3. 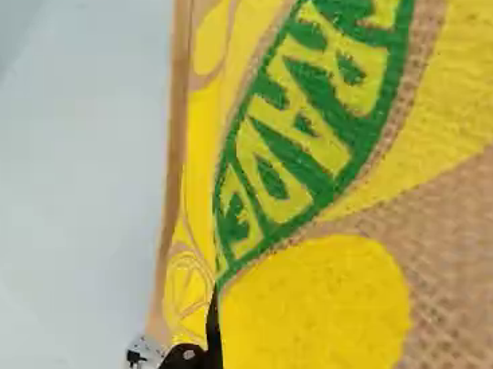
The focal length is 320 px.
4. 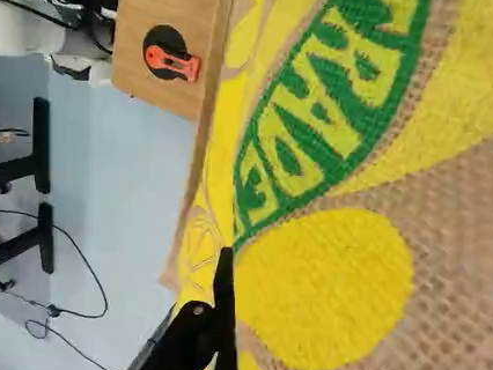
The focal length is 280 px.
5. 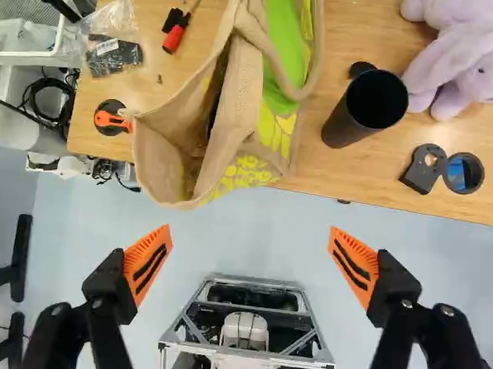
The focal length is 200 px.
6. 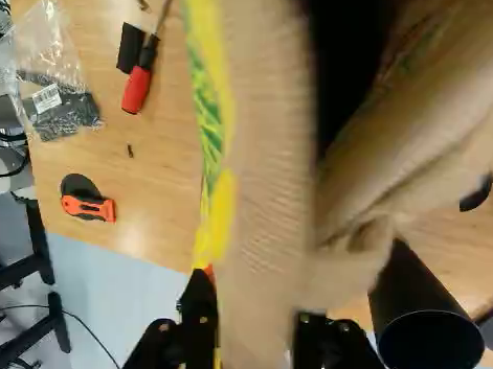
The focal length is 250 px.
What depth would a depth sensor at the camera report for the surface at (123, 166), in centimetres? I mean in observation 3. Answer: 103.9 cm
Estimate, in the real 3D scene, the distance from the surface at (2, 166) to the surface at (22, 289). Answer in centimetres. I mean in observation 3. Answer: 44.8 cm
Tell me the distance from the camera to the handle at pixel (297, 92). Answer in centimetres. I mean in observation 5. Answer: 34.1 cm
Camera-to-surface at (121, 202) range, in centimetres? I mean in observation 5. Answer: 120.6 cm
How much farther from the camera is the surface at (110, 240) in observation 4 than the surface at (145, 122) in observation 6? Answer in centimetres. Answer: 129.8 cm
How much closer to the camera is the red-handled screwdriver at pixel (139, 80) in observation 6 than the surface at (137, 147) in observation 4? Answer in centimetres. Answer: 106.5 cm
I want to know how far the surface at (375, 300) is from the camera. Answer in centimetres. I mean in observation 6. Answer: 25.8 cm
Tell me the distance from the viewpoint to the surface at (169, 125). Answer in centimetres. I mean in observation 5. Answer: 19.3 cm
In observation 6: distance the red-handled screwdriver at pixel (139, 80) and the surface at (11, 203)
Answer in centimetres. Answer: 174.7 cm
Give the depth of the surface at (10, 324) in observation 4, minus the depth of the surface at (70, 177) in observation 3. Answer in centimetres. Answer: 131.2 cm
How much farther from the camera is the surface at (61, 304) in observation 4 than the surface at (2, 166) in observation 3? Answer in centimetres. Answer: 96.2 cm
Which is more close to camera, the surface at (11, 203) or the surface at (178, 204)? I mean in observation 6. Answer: The surface at (178, 204)
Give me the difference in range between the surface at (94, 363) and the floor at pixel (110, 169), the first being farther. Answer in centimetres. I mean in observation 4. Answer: 68.0 cm
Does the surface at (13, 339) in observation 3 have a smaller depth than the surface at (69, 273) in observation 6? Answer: Yep
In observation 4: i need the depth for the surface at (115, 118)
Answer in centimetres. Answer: 142.4 cm
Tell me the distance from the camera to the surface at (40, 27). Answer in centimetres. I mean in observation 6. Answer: 41.3 cm
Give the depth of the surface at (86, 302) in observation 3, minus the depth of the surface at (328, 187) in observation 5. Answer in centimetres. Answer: 68.3 cm
